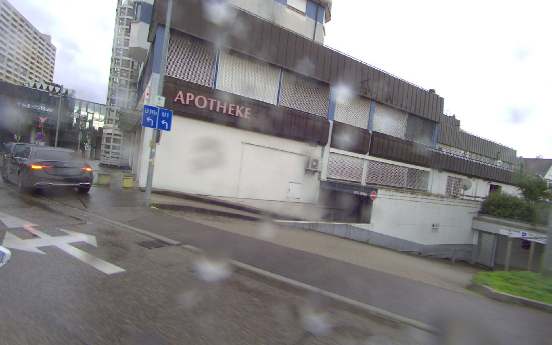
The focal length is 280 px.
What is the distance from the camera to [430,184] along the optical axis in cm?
2321

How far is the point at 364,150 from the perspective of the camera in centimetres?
1883

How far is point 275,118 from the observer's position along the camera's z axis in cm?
1536

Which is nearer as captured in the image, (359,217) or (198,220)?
(198,220)

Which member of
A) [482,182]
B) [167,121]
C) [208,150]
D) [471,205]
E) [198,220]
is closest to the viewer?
[198,220]

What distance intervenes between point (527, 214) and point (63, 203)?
22389mm

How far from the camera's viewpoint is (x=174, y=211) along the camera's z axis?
8.87m

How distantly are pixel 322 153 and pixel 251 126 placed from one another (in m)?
5.05

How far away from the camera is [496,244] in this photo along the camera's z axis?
690 inches

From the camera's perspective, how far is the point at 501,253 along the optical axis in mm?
19760

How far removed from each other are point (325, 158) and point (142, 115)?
455 inches

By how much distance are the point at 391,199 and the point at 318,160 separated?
15.2 feet

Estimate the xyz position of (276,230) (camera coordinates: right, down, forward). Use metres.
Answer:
(-0.03, 1.53, 8.96)

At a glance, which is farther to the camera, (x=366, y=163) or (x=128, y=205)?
(x=366, y=163)

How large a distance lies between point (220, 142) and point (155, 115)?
19.3 feet

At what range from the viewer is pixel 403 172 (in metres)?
21.3

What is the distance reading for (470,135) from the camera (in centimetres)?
3437

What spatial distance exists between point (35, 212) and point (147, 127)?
3.40 metres

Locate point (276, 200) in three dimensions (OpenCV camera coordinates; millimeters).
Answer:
(-53, 1104, 16189)

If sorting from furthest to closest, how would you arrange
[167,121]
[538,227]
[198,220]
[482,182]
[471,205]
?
1. [482,182]
2. [471,205]
3. [538,227]
4. [167,121]
5. [198,220]

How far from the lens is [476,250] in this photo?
60.7 ft

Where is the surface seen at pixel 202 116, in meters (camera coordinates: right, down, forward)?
(-3.54, -2.94, 13.52)
